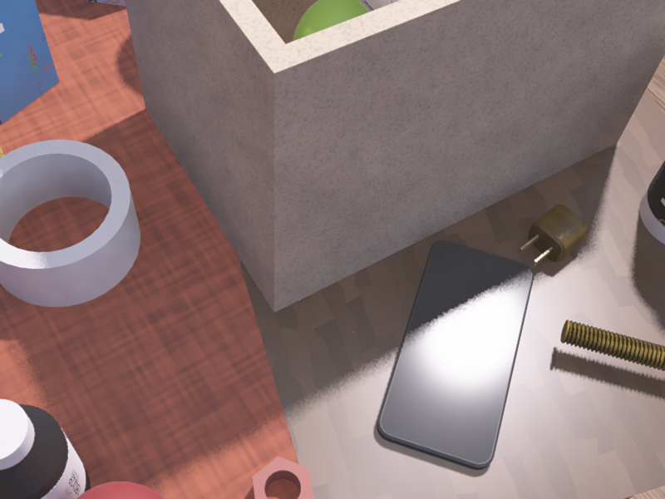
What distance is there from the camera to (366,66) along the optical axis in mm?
396

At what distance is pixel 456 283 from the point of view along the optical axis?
560 mm

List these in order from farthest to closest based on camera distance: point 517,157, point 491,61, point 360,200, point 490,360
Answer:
1. point 517,157
2. point 490,360
3. point 360,200
4. point 491,61

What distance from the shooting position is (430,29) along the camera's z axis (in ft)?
1.316

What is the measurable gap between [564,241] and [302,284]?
0.585 ft

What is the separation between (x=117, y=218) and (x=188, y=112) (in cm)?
7.9

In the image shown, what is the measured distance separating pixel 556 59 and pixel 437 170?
0.094 m

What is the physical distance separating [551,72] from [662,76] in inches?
51.90

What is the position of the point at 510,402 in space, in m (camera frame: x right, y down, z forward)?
(0.111, 0.095, 0.526)

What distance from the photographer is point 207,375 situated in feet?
1.719

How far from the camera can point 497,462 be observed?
505 mm

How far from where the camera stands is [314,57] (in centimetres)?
37.1

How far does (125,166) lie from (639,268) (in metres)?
0.370

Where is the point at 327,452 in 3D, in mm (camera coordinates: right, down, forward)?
(-3, 121, 502)

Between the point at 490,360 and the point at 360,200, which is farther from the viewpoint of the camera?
the point at 490,360

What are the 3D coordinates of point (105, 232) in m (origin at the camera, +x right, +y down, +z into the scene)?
(-0.139, -0.010, 0.519)

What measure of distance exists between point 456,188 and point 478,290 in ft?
0.227

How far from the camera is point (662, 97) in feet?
5.421

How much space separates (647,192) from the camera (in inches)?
23.74

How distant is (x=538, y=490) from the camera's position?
497mm

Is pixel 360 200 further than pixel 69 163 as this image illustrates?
No

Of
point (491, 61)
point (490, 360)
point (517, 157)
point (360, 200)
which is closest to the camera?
point (491, 61)

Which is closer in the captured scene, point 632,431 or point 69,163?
point 632,431
